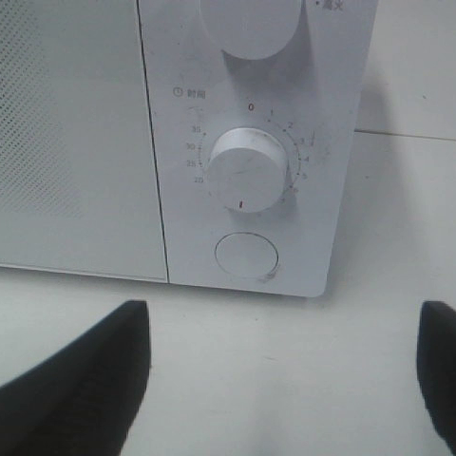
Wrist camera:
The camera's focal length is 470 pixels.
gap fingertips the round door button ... 148 mm.
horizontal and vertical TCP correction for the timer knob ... 15 mm to the left, 13 mm up.
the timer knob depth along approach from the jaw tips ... 103 mm.
